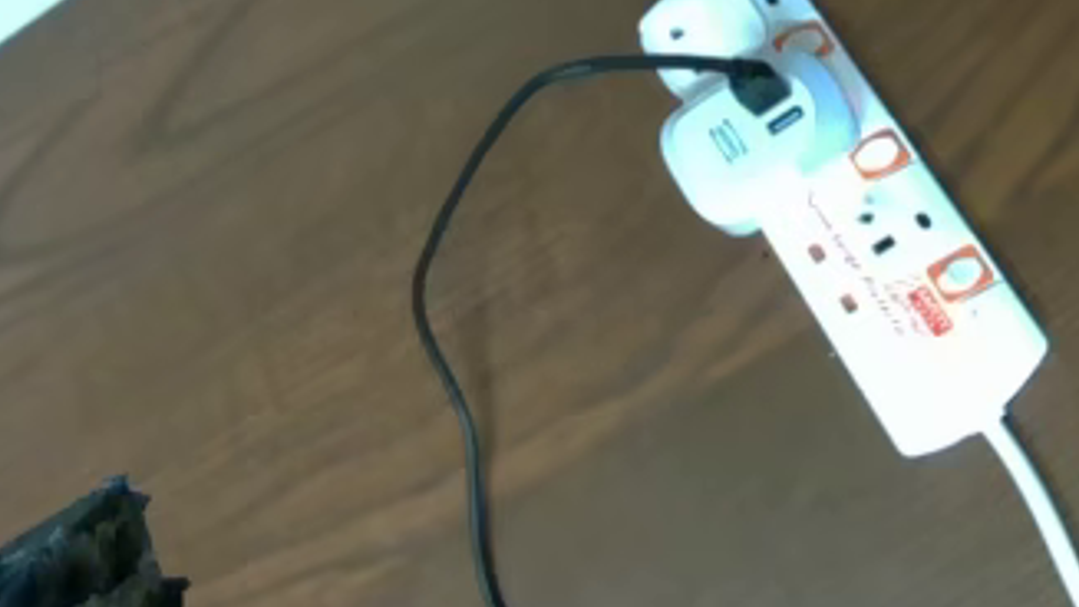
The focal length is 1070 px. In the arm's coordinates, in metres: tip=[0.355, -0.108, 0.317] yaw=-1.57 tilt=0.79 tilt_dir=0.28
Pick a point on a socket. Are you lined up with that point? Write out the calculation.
Socket: pixel (918, 278)
Where the gripper would land if it went straight down: (899, 525)
Offset right in the picture ≈ 0.014 m
Offset up in the picture ≈ 0.085 m
Picture right, in the arm's axes = (cos(yaw), sin(yaw)) = (cos(-1.57), sin(-1.57)) = (0.001, -1.000)
Picture up, in the arm's axes = (-sin(yaw), cos(yaw)) = (1.000, 0.001)
Move = offset right · picture right + offset up · picture up = 0.014 · (0.001, -1.000) + 0.085 · (1.000, 0.001) = (0.085, -0.014) m
Target = tip + move = (0.355, -0.108) + (0.085, -0.014) = (0.440, -0.122) m
Length of the move = √(0.085² + (-0.014)²) = 0.086 m
Lined up (within 0.02 m)? 0.086 ≥ 0.02, so no
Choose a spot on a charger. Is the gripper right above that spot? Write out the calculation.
Charger: pixel (734, 166)
Where the gripper would land if it went straight down: (899, 525)
Offset right in the picture ≈ -0.047 m
Offset up in the picture ≈ 0.123 m
Picture right, in the arm's axes = (cos(yaw), sin(yaw)) = (cos(-1.57), sin(-1.57)) = (0.001, -1.000)
Picture up, in the arm's axes = (-sin(yaw), cos(yaw)) = (1.000, 0.001)
Move = offset right · picture right + offset up · picture up = -0.047 · (0.001, -1.000) + 0.123 · (1.000, 0.001) = (0.123, 0.047) m
Target = tip + move = (0.355, -0.108) + (0.123, 0.047) = (0.478, -0.061) m
Length of the move = √(0.123² + 0.047²) = 0.132 m
Lined up (within 0.02 m)? 0.132 ≥ 0.02, so no
